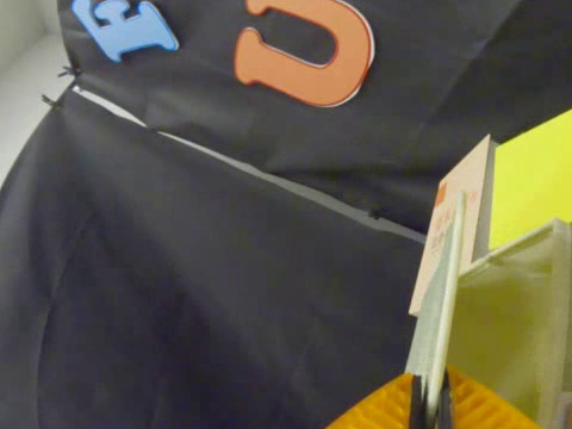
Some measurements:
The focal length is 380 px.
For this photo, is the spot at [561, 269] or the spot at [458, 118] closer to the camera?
the spot at [561, 269]
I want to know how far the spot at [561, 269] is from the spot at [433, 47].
51.4 cm or so.
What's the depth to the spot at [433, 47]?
Its depth is about 53.2 cm.
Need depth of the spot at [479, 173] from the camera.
It's about 43.6 cm away.
